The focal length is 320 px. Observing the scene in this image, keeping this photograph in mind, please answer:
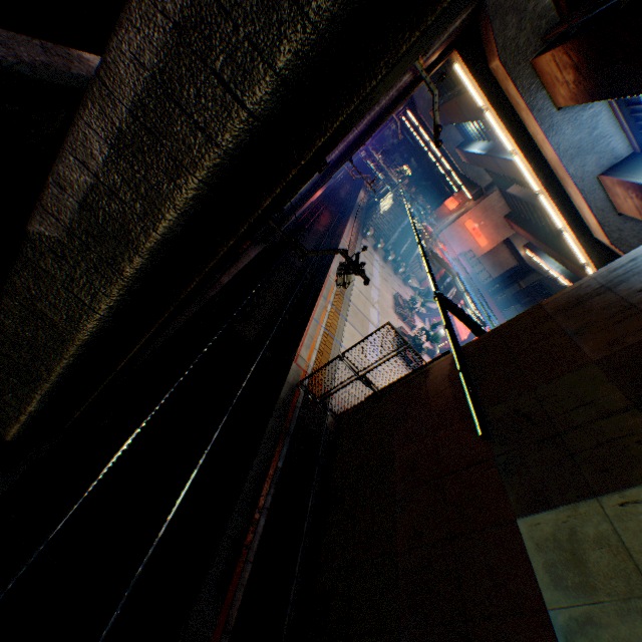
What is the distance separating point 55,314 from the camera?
4328mm

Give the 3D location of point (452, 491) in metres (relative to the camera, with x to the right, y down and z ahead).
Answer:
(3.31, 4.27, 8.06)

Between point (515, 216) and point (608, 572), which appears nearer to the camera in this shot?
point (608, 572)

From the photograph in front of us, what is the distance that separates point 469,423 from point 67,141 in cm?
1016

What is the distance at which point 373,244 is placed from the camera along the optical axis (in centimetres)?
4116

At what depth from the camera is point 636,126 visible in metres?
12.2

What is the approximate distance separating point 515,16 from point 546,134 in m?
4.30

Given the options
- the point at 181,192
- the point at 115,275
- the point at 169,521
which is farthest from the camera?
the point at 169,521

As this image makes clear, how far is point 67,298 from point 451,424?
9619mm

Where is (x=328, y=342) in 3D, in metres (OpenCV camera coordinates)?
(0.42, 1.20, 17.88)

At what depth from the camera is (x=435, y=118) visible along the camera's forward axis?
21.1 ft

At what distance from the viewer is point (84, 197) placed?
11.2ft

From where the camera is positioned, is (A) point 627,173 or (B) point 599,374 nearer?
(B) point 599,374

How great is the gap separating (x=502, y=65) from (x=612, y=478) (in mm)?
14247

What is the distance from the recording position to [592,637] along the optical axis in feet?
15.8

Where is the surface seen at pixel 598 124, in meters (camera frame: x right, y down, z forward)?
(10.94, -7.73, 12.66)

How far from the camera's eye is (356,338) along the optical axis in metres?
20.9

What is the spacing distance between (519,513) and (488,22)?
15.9 metres

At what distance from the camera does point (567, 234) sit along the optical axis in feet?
54.4

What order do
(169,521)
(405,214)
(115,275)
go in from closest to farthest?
(115,275) → (169,521) → (405,214)

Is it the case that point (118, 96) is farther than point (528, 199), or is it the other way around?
point (528, 199)

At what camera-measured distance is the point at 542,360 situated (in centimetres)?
891

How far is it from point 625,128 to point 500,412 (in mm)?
12463
